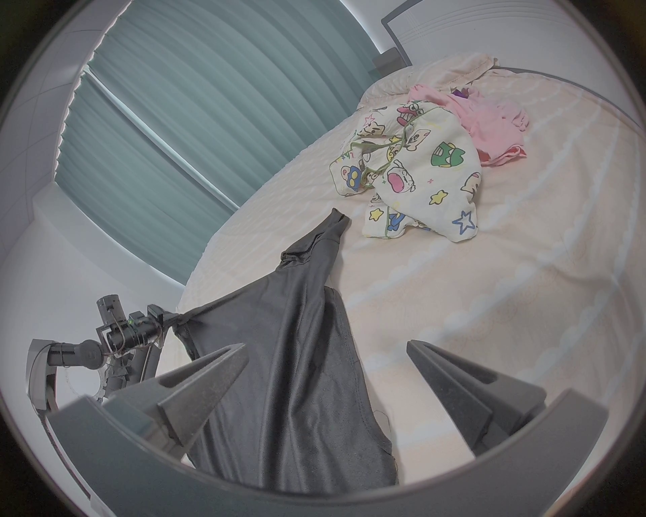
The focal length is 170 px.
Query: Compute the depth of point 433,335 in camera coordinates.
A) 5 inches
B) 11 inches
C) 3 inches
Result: A
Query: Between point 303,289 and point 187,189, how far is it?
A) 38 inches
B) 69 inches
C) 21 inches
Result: B
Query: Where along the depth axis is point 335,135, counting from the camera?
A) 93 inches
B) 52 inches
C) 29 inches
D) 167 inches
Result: C
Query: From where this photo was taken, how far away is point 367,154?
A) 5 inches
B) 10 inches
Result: B
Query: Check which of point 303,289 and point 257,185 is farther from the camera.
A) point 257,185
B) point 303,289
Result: A
